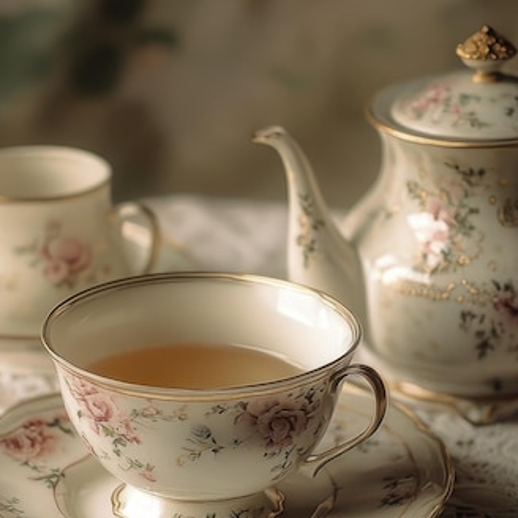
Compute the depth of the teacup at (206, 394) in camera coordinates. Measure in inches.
About 25.9 in
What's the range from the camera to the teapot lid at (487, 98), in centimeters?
About 76.6 cm
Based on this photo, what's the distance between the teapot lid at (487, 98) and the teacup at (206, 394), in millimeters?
About 172 mm
